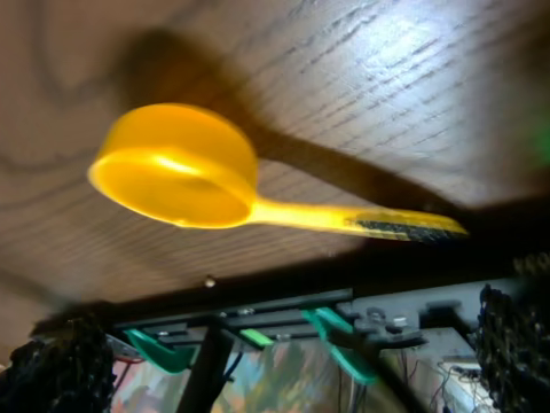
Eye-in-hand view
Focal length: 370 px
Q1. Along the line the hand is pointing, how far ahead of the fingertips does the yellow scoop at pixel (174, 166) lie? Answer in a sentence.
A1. Measured along the approach axis, the fingertips are short of the yellow scoop at pixel (174, 166) by 49 mm.

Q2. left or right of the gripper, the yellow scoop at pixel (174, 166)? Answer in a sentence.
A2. From the hand's current position, the yellow scoop at pixel (174, 166) is to the left.

